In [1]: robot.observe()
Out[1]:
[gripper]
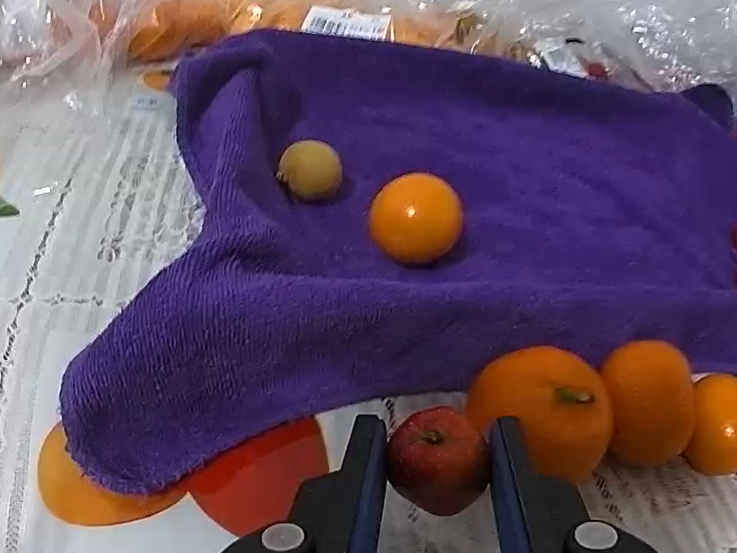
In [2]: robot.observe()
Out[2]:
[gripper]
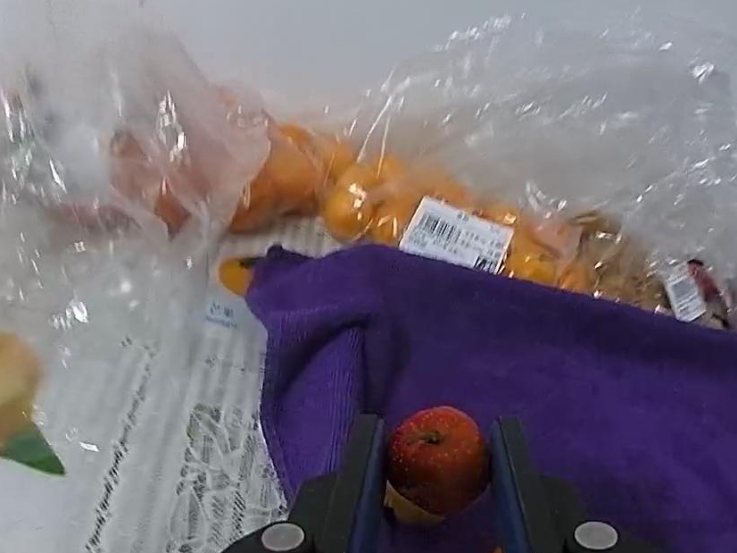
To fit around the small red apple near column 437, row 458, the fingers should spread 2 centimetres.
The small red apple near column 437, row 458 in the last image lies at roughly 11 centimetres from the camera.
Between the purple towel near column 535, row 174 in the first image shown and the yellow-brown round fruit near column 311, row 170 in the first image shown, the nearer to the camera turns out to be the yellow-brown round fruit.
